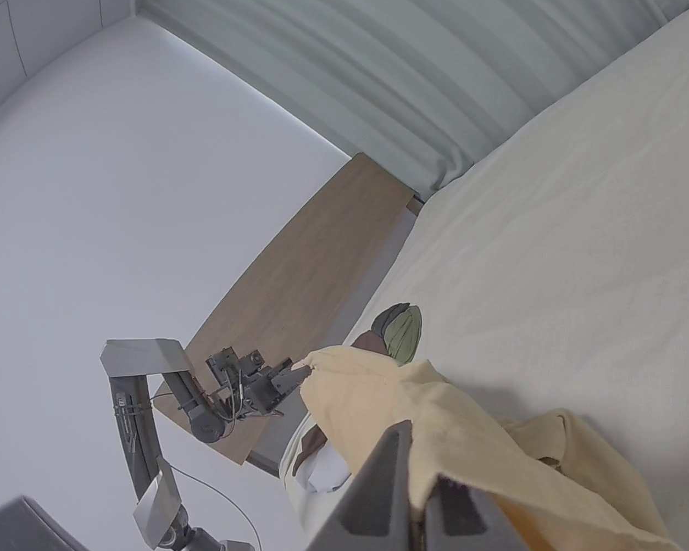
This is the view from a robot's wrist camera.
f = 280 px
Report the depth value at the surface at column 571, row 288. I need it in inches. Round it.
11 inches
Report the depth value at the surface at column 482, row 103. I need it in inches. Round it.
37 inches
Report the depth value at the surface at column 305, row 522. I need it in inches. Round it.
20 inches
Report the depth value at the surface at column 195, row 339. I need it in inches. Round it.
40 inches
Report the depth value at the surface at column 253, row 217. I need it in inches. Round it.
51 inches
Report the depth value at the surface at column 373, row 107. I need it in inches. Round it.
49 inches
